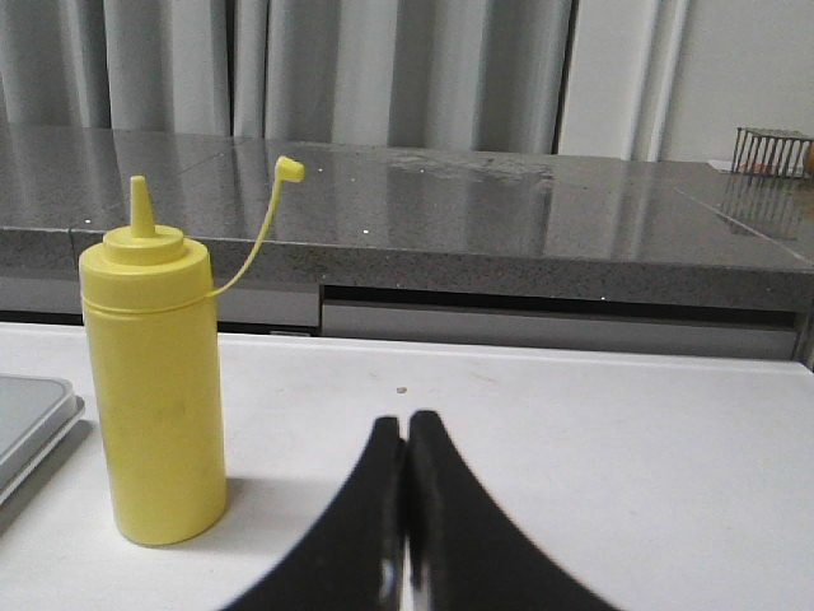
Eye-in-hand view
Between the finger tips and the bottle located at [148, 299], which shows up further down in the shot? the finger tips
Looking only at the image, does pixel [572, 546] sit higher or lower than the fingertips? lower
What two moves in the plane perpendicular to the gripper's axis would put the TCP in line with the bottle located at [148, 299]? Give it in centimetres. left: 12.4; down: 3.7
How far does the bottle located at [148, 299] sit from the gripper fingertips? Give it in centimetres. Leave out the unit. 22.0
